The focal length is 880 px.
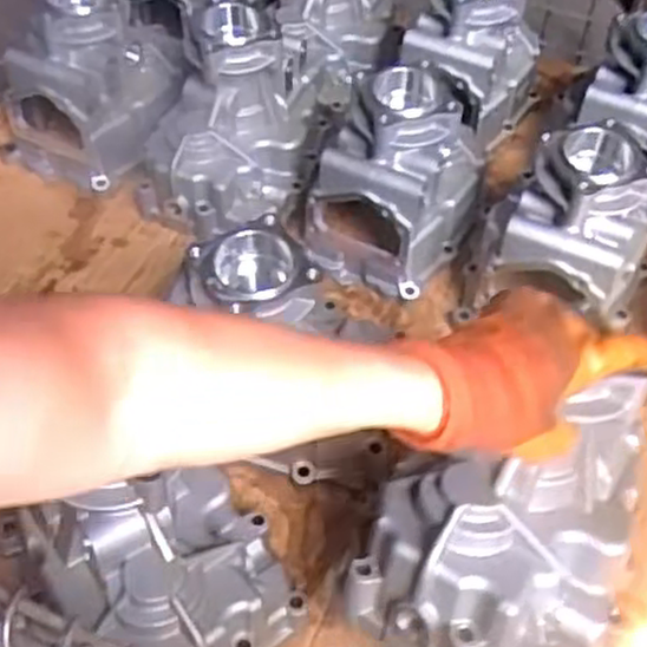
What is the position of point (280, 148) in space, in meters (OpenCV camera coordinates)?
(-0.049, -0.199, 0.989)

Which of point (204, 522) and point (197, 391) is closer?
point (197, 391)

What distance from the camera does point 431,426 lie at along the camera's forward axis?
476 mm

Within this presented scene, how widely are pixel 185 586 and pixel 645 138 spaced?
26.82 inches

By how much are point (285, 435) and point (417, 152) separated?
1.710 feet

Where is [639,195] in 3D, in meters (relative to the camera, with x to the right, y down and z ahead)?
(0.291, -0.118, 0.803)

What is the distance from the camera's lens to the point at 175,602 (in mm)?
618

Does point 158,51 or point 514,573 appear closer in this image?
point 514,573

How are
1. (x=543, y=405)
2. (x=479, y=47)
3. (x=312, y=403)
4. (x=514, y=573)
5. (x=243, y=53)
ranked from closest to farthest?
1. (x=312, y=403)
2. (x=543, y=405)
3. (x=514, y=573)
4. (x=243, y=53)
5. (x=479, y=47)

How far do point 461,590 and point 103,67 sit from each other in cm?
68.1

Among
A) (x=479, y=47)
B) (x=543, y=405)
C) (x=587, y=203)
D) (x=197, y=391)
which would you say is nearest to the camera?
(x=197, y=391)

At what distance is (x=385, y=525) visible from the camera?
1.931ft

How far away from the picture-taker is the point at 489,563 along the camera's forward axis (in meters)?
0.573

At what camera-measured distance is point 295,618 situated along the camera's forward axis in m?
0.697

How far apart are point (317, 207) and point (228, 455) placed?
0.544 m

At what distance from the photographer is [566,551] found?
61.4 centimetres

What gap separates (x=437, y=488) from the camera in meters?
0.595

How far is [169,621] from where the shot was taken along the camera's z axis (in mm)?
612

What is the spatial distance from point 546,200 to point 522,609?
0.421 metres

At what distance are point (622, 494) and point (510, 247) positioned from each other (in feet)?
0.923

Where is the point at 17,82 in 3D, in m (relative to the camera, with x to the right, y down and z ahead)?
(-0.337, -0.266, 0.958)

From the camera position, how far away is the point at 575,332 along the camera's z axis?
52.0 cm

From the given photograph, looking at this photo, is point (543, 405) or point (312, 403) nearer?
point (312, 403)
